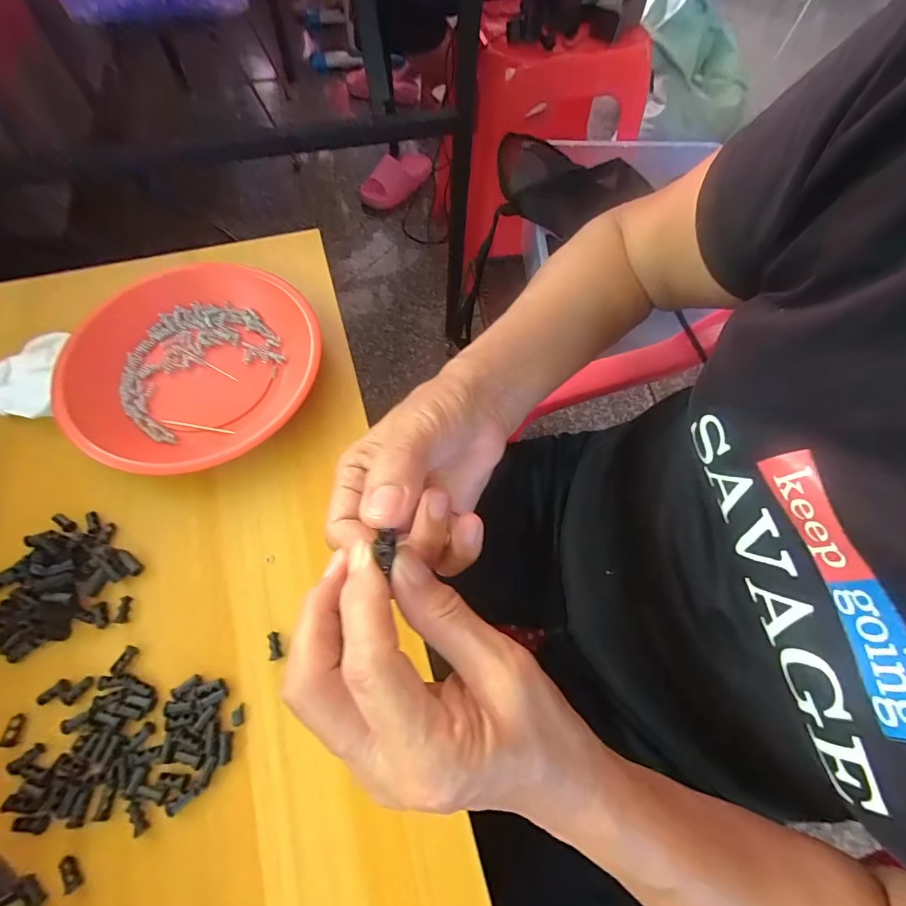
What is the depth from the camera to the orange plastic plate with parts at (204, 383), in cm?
35.9
